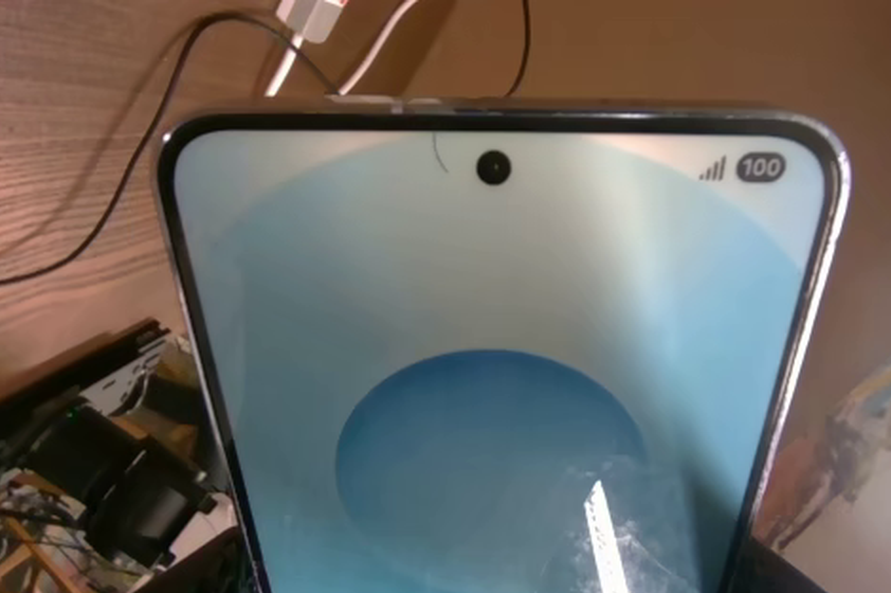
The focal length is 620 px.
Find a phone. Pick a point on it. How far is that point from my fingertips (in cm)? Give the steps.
Where the fingertips would meet: at (485, 560), depth ~ 9.5 cm
Phone: at (501, 287), depth ~ 6.9 cm
Ahead = object depth - fingertip depth = 6.9 - 9.5 = -2.6 cm
Right of the fingertips ~ 0.2 cm
Down from the fingertips ~ -4.0 cm
Straight-line distance = sqrt(ahead**2 + right**2 + down**2) = sqrt((-2.6)**2 + 0.2**2 + (-4.0)**2) = 4.8 cm
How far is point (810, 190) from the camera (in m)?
0.062
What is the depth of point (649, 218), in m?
0.065
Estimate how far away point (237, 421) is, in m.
0.077
